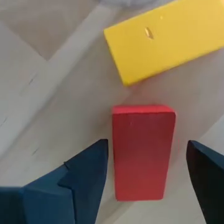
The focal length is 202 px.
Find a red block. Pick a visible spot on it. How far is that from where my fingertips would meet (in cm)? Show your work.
Where the fingertips would meet: at (148, 149), depth ≈ 11.0 cm
Red block: at (142, 151), depth ≈ 9.7 cm
Ahead = object depth - fingertip depth = 9.7 - 11.0 = -1.3 cm
Right of the fingertips ≈ -0.4 cm
Down from the fingertips ≈ -0.1 cm
Straight-line distance = √(ahead² + right² + down²) = √((-1.3)² + (-0.4)² + (-0.1)²) = 1.4 cm
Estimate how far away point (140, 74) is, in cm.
9.6
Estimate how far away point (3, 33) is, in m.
0.101
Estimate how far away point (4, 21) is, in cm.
10.1
